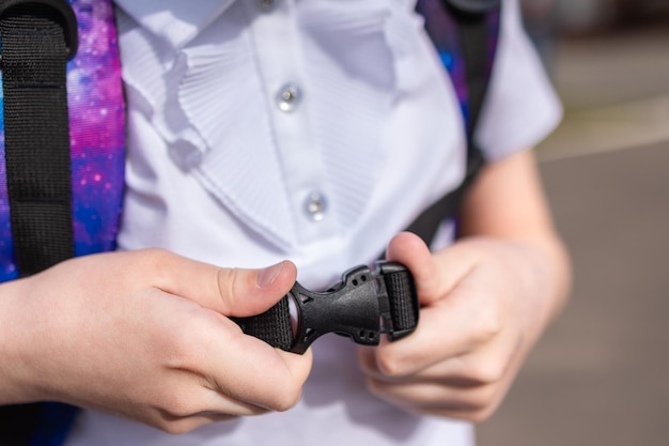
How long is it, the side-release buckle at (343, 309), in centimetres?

6.2

